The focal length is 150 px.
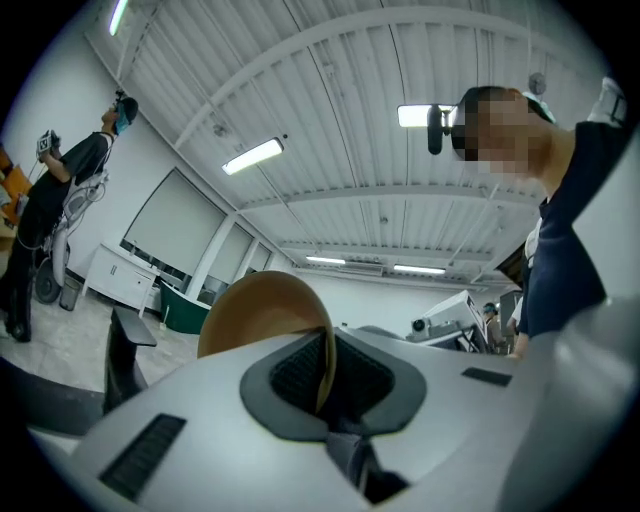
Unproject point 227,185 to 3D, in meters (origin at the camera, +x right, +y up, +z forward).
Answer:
(-2.032, 1.506, 2.774)

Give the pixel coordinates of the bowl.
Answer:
(263, 312)

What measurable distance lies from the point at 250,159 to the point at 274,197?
1178mm

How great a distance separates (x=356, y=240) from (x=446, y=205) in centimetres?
203.0

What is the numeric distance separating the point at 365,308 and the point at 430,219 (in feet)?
10.34

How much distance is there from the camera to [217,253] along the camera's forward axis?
301.1 cm

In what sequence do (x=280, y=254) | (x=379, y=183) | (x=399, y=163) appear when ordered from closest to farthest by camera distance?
1. (x=399, y=163)
2. (x=379, y=183)
3. (x=280, y=254)

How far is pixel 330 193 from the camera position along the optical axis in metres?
2.32

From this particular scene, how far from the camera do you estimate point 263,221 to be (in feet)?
12.56

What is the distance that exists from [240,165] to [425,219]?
10.052ft

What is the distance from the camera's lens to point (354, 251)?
3.70m

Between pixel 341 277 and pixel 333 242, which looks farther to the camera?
pixel 341 277

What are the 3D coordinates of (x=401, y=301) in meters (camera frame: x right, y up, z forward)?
(2.347, -1.368, 4.060)

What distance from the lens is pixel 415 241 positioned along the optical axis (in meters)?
2.91

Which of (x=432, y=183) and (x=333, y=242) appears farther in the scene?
(x=333, y=242)

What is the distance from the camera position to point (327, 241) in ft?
13.01

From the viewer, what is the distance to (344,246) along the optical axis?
386.8 centimetres

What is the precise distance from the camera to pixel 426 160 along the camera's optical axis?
4.698 feet
